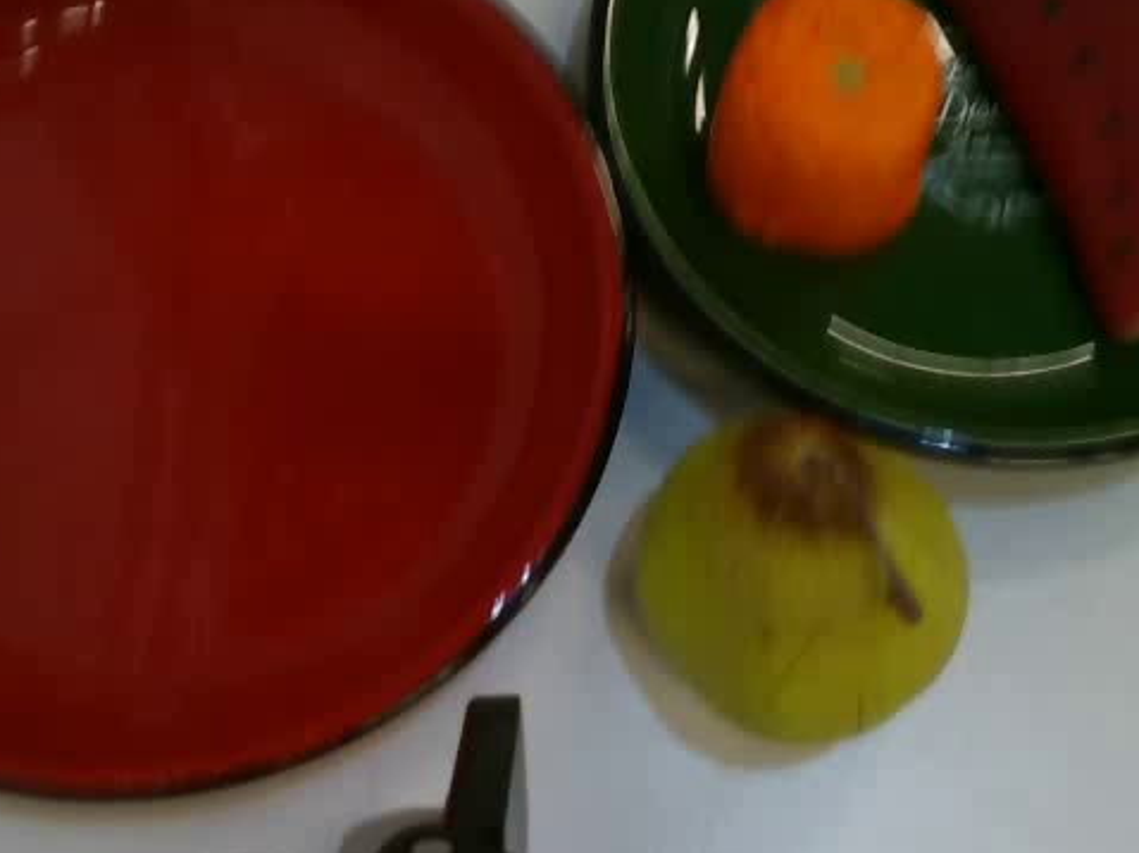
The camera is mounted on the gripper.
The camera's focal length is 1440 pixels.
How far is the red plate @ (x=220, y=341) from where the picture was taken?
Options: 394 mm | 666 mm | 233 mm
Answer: 394 mm
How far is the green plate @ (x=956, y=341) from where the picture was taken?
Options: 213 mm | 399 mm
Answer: 399 mm
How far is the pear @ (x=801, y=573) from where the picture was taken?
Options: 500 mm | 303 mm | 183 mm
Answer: 303 mm
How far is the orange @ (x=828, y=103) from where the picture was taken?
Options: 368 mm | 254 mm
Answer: 368 mm
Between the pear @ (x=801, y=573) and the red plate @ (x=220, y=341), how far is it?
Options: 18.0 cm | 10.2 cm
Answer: 18.0 cm
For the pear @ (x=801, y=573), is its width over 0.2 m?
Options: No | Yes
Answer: No
